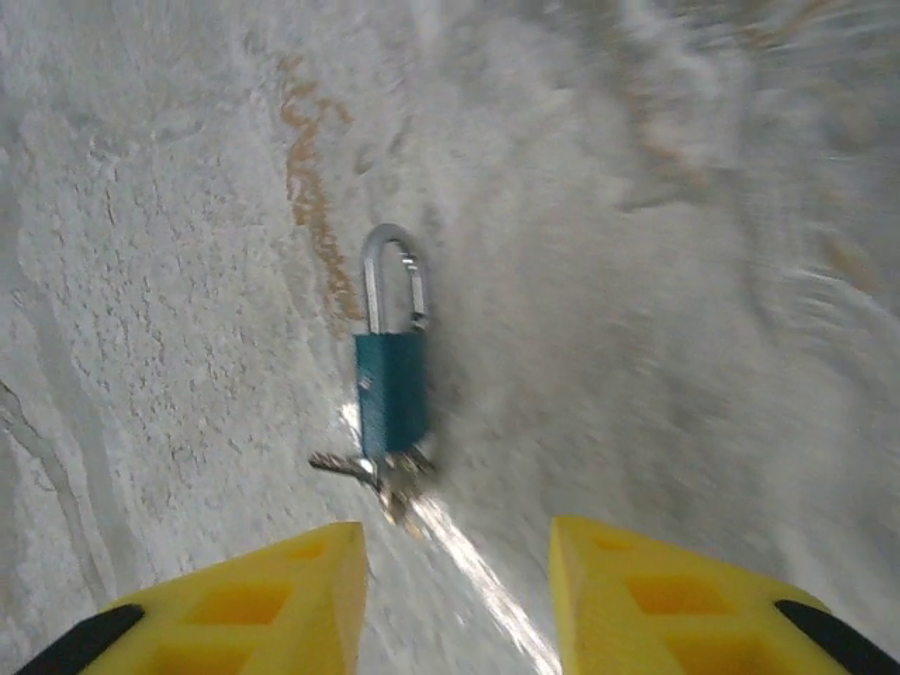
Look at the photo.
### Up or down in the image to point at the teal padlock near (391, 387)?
up

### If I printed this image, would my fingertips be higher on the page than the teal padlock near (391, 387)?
no

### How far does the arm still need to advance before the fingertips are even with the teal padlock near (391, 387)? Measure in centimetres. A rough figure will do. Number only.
3

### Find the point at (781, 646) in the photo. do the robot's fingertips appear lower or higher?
higher

